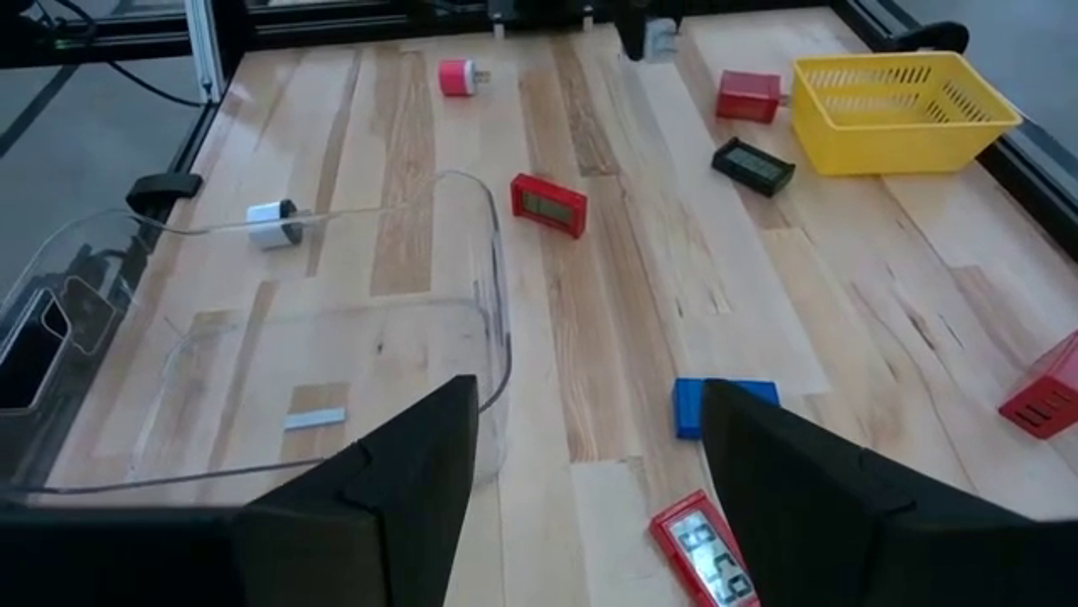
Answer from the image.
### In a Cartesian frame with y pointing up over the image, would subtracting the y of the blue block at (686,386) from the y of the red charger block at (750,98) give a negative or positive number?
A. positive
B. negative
A.

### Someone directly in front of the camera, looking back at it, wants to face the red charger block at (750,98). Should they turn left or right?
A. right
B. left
B.

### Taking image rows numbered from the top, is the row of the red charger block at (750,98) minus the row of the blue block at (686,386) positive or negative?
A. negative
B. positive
A.

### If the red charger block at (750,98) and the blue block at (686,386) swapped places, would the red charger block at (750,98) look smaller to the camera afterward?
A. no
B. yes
A.

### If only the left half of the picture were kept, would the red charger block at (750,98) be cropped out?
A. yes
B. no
A.

